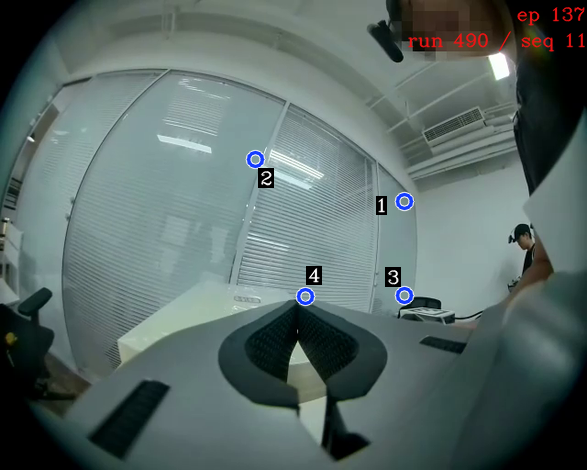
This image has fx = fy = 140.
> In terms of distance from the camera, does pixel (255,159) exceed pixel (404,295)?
No
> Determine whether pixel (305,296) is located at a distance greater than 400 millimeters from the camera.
Yes
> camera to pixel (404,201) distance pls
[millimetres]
1421 millimeters
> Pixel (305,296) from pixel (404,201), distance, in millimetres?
1632 millimeters
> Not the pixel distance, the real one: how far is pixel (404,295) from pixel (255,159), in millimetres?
1904 millimeters
